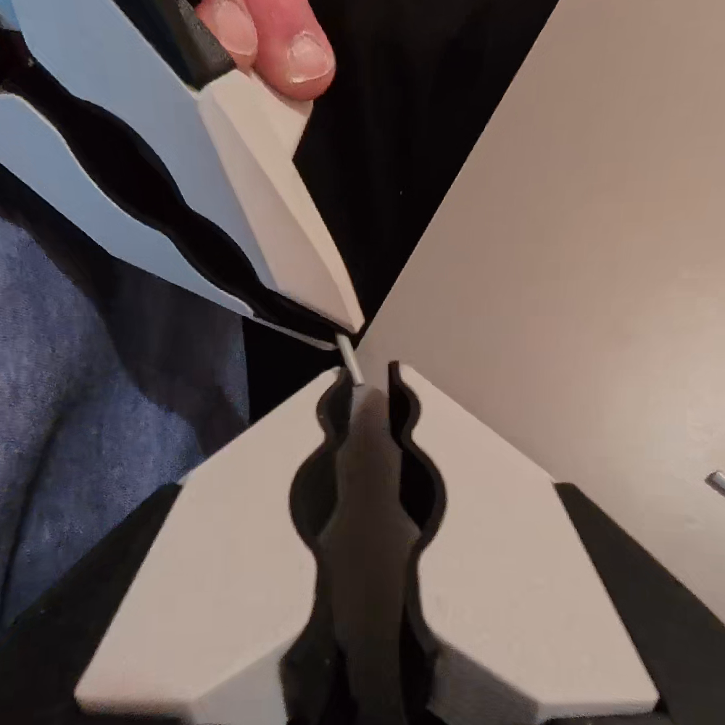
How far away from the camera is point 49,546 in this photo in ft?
0.50

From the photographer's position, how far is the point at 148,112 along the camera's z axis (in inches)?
5.00

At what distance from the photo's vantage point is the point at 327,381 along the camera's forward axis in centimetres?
12.3

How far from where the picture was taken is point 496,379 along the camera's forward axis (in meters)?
0.16

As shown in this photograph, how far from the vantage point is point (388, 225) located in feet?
0.64

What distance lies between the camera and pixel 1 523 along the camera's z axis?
13.7 centimetres

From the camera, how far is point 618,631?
0.07 meters

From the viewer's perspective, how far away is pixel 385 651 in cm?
13.6

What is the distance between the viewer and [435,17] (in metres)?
0.25
